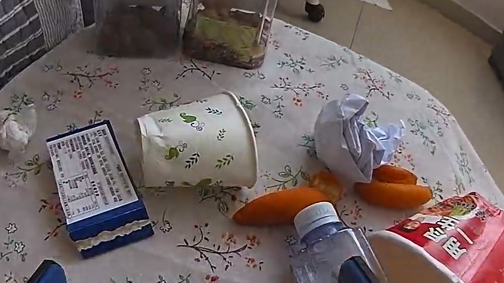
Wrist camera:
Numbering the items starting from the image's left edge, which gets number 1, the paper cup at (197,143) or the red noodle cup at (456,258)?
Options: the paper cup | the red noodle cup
the paper cup
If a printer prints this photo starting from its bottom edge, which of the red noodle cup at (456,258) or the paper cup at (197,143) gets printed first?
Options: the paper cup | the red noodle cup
the red noodle cup
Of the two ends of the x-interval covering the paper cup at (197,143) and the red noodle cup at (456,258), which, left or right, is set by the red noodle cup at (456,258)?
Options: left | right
right
